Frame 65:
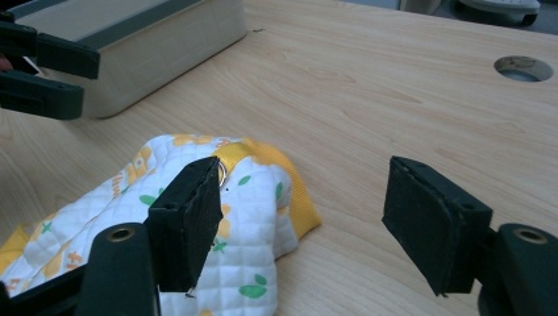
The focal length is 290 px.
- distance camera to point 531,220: 19 centimetres
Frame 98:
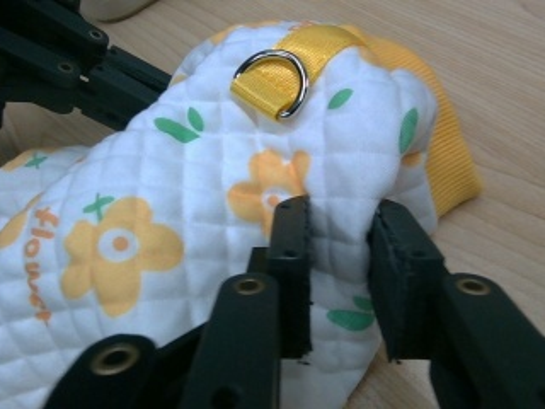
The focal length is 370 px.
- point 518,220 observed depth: 13 centimetres
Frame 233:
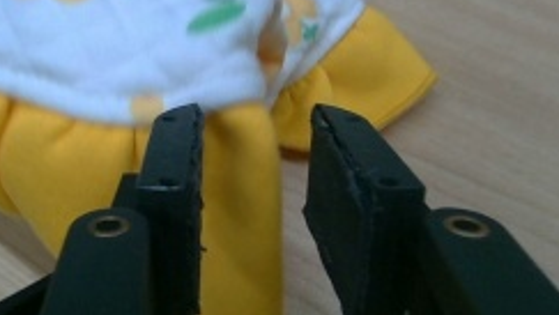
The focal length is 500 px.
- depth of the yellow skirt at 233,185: 10 centimetres
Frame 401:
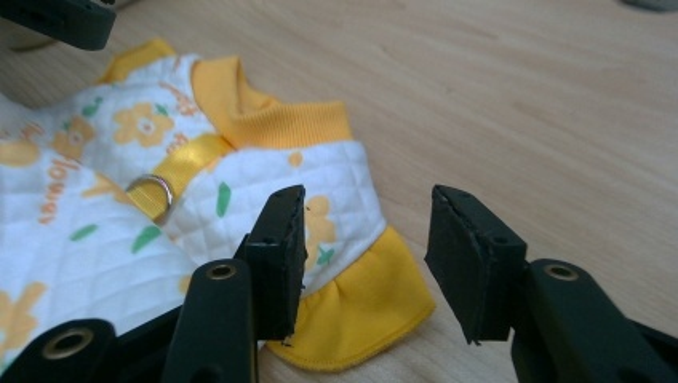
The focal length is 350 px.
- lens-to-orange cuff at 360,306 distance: 13 centimetres
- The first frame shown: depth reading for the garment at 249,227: 14 centimetres
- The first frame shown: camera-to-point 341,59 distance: 35 centimetres
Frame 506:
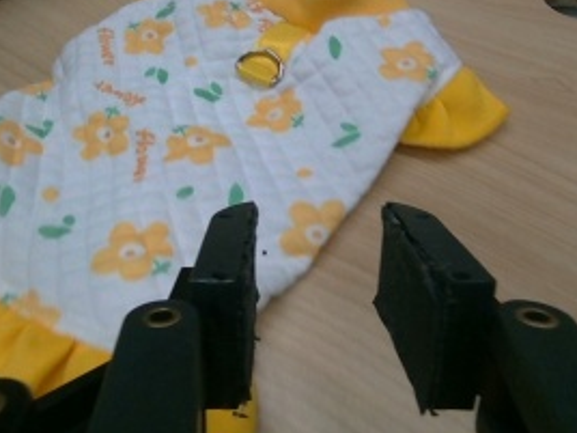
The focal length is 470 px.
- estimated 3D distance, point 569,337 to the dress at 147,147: 18 centimetres
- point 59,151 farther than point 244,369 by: 12 centimetres
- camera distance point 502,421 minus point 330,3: -19 centimetres
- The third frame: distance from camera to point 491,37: 19 centimetres
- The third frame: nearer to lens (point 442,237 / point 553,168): point 442,237
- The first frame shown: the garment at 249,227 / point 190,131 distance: 18 centimetres
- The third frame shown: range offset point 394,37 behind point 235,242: 6 centimetres
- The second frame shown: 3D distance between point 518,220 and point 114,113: 16 centimetres
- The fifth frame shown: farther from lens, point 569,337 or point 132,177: point 132,177
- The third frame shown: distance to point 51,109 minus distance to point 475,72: -7 centimetres
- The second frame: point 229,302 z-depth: 6 centimetres
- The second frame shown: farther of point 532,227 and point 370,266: point 532,227
